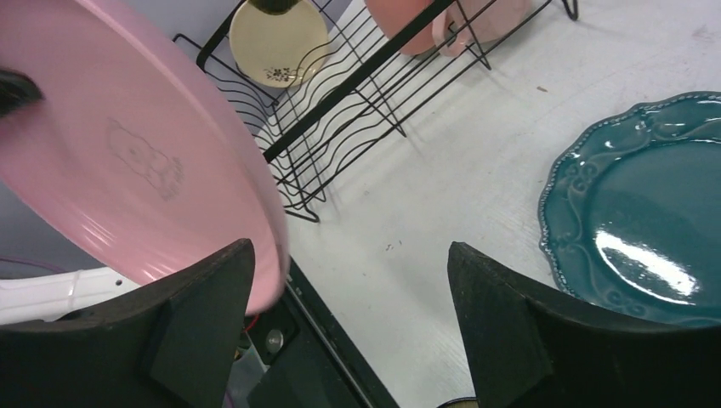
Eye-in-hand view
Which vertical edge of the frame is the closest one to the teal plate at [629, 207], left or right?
right
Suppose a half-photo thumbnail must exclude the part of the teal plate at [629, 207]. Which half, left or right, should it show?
left
